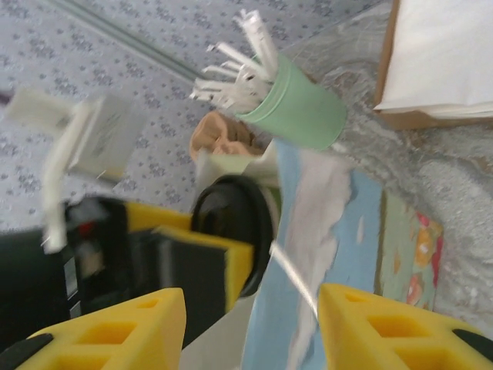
Q1. How far are the fingers' ends from the mint cup at 303,113? Report lengths in inches. Answer in JSON.
A1. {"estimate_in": 15.1}

